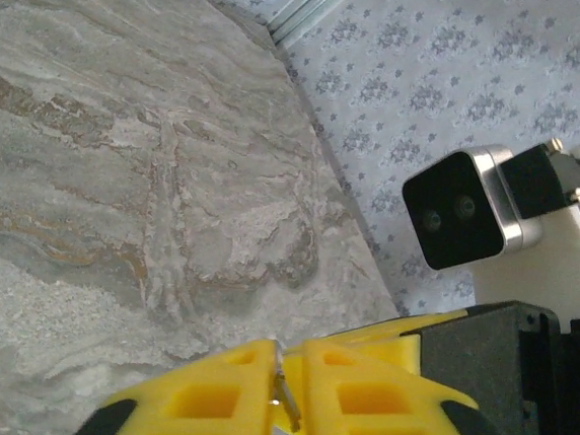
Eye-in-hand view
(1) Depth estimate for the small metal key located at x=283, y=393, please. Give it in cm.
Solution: 9.4 cm.
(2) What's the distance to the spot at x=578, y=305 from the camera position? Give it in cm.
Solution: 13.5 cm.
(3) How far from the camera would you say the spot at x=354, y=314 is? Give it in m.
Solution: 0.506 m.
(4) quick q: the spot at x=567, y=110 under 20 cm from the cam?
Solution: No.
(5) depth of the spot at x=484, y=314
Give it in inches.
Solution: 4.1 in.
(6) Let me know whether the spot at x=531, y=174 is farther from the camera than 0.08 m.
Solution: Yes.
